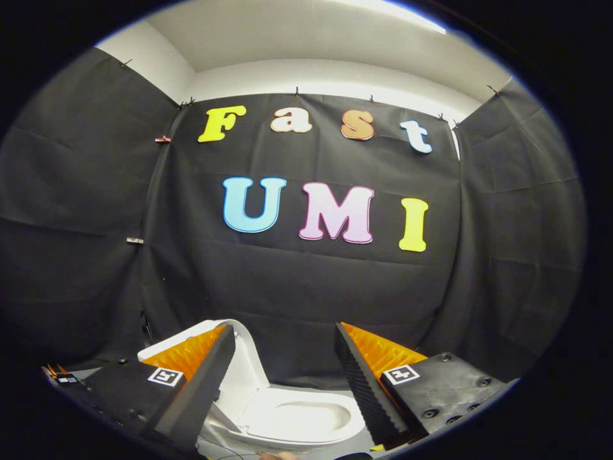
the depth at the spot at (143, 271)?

0.905 m.

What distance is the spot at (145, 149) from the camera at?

0.966 m.

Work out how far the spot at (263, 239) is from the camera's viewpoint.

0.949 m.

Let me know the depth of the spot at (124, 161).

0.799 m.

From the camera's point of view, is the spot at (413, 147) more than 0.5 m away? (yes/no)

Yes.

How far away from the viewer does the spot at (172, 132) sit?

1.133 m.

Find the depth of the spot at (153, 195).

1.003 m.

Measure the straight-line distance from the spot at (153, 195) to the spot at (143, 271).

0.522 m.

